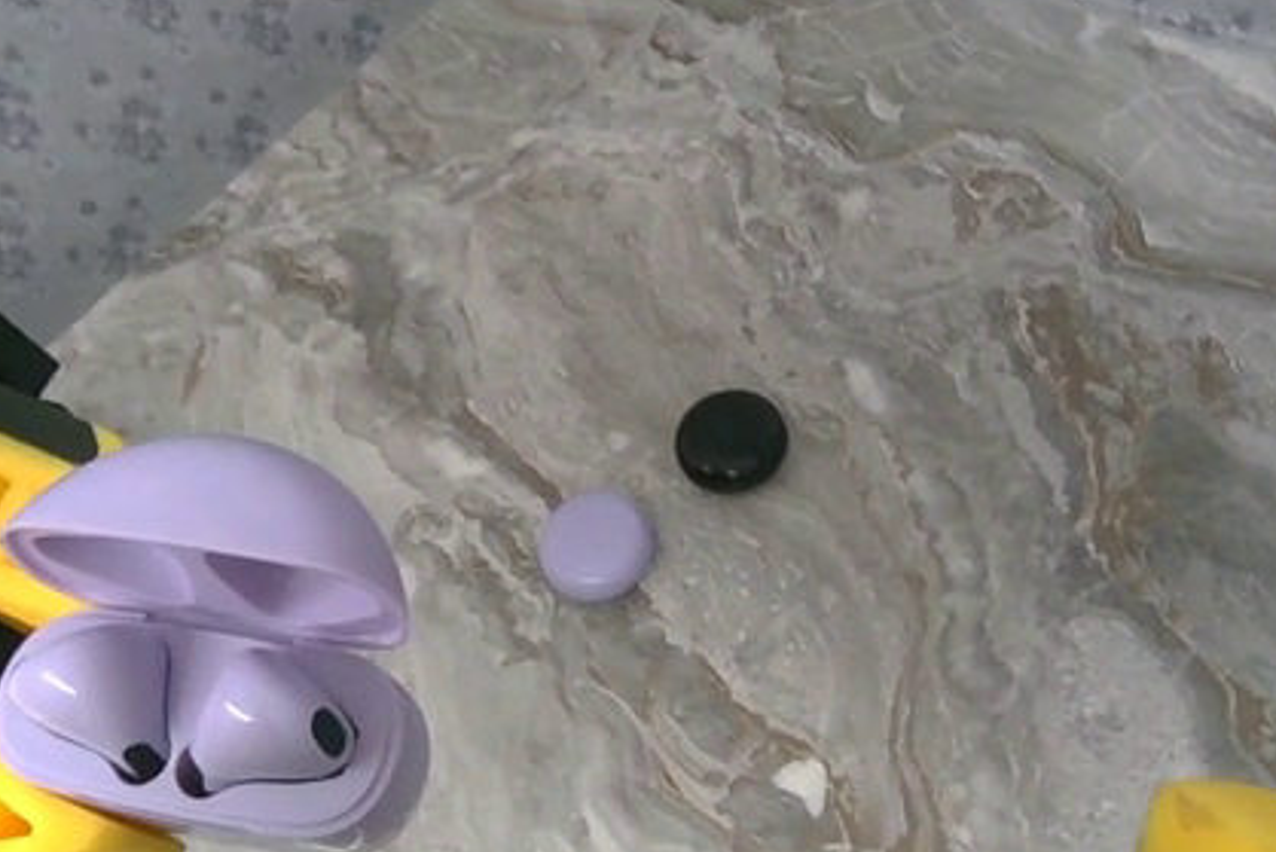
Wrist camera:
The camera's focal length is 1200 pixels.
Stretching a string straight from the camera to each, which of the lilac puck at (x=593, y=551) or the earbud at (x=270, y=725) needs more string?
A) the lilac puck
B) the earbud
A
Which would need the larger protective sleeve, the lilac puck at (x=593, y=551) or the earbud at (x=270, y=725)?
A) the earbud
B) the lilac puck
B
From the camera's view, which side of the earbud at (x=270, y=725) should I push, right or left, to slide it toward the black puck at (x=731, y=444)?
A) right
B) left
B
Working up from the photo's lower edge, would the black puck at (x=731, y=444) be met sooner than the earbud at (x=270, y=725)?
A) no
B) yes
A
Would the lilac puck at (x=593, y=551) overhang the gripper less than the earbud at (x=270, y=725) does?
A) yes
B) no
B
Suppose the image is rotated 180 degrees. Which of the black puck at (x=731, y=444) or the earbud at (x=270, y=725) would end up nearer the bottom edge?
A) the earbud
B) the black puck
B
